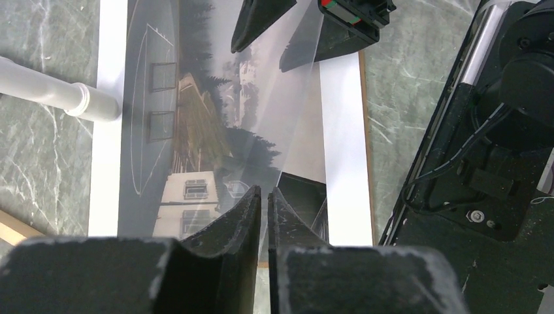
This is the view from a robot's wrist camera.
depth of the wooden strip seen at (16,231) (mm):
313
the wooden strip seen at (16,231) lateral side:
left
